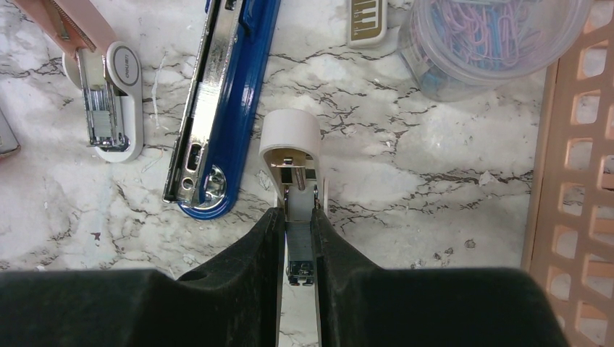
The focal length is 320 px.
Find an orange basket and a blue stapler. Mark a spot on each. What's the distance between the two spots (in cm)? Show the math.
Orange basket: at (568, 256), depth ~ 14.5 cm
Blue stapler: at (210, 152), depth ~ 15.8 cm
Offset across the image ~ 17.8 cm
Depth offset = 15.8 - 14.5 = 1.3 cm
Total distance = sqrt(offset across the image**2 + depth offset**2) = sqrt(17.8**2 + 1.3**2) = 17.8 cm
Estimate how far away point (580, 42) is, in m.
0.144
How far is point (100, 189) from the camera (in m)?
0.193
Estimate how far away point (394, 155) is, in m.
0.174
